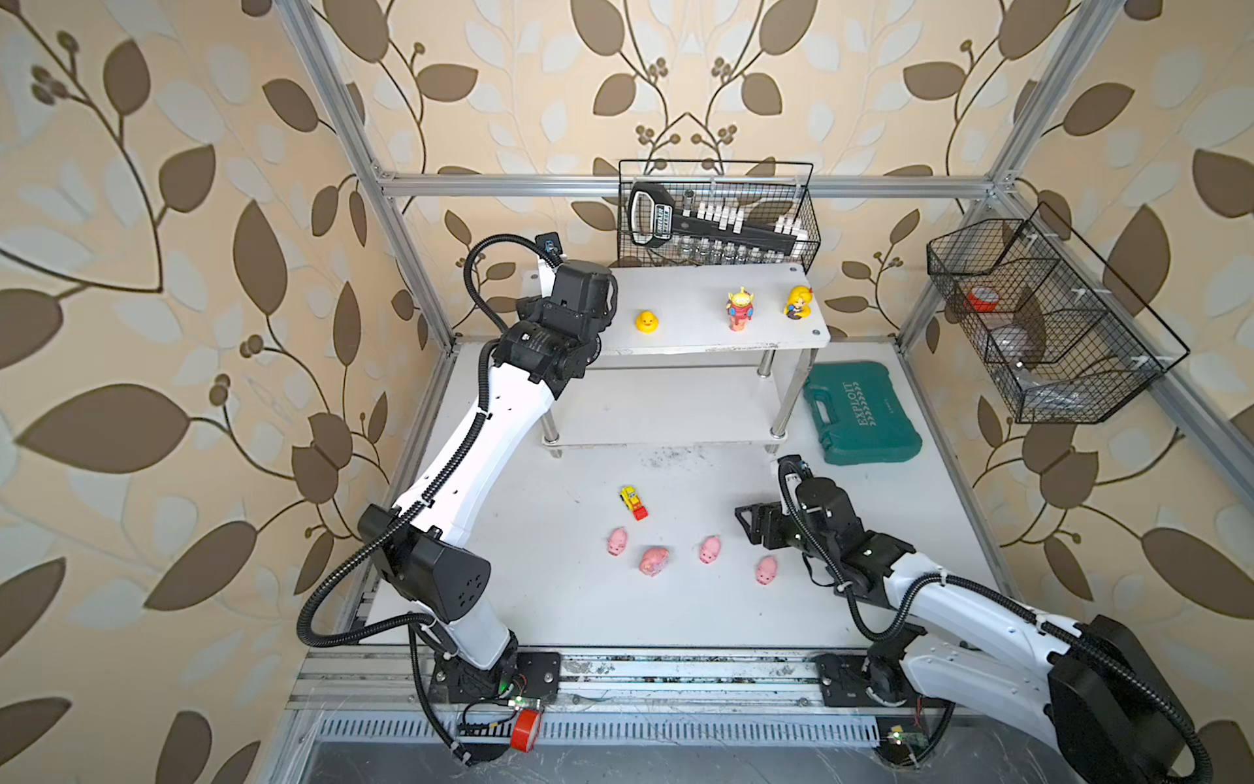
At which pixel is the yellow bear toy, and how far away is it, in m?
(796, 306), 0.761 m
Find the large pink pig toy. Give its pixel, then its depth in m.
(651, 561), 0.824 m
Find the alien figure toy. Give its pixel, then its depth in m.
(740, 310), 0.716 m
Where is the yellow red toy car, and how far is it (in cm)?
(631, 496), 92.9 cm
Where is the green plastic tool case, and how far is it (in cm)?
(856, 413), 101.1 cm
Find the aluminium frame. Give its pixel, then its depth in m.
(571, 698), 0.734 m
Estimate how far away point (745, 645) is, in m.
0.780
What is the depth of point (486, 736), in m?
0.733
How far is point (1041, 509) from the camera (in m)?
0.839
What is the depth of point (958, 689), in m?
0.565
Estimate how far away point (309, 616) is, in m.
0.387
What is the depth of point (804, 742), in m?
0.701
